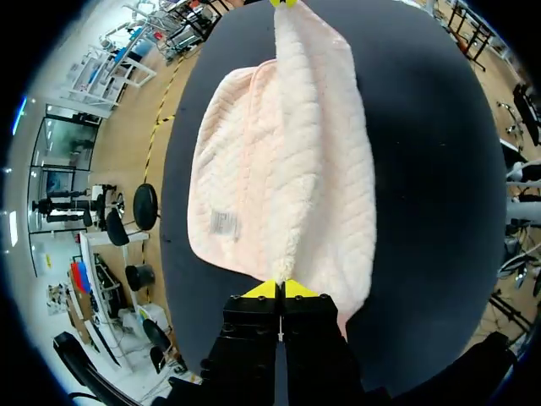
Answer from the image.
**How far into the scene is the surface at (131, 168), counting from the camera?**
57.6 in

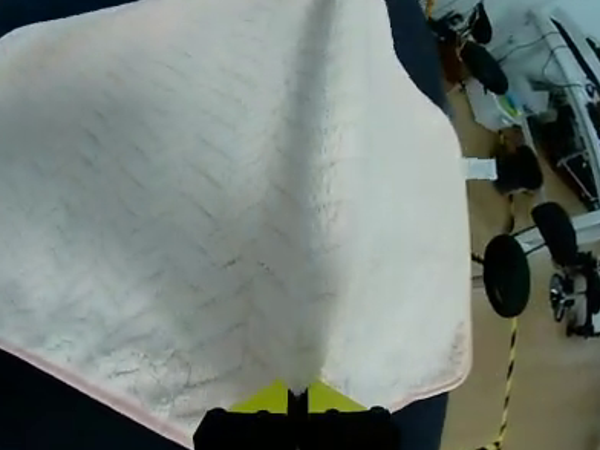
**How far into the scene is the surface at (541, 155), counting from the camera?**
78.8 in

